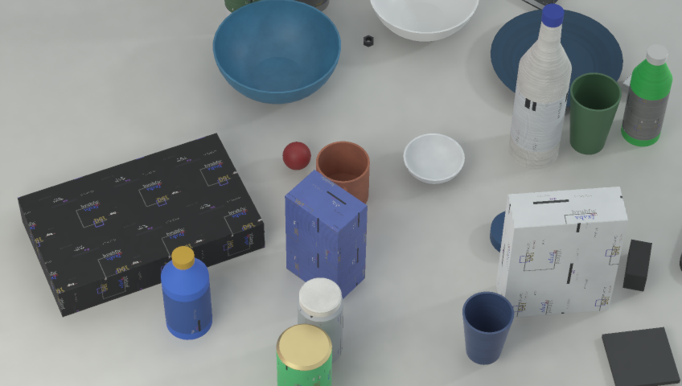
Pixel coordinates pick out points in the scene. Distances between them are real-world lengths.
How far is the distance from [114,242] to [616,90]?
772 millimetres

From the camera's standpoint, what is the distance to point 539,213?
2.446 meters

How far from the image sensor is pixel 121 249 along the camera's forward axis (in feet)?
8.502

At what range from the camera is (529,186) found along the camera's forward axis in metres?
2.745

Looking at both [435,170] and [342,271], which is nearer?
[342,271]

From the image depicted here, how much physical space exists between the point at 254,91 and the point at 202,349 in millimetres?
426

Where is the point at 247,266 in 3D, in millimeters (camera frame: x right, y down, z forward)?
(-135, 106, 2648)

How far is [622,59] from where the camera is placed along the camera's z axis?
2874 millimetres

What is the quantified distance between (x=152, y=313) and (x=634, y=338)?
2.226 ft

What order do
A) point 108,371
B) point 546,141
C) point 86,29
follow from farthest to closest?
point 86,29 → point 546,141 → point 108,371

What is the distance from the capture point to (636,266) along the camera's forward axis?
261.1cm

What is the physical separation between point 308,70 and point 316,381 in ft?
2.033

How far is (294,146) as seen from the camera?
2732mm

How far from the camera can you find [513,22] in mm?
2923

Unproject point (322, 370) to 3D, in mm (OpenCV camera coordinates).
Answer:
(-24, 235, 2431)

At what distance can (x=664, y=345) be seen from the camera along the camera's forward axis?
2.561 meters

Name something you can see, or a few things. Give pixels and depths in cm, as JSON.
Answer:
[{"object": "tile", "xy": [641, 358], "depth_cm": 254.8}, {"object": "box", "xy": [561, 250], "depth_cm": 248.1}]

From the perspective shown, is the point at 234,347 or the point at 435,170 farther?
the point at 435,170
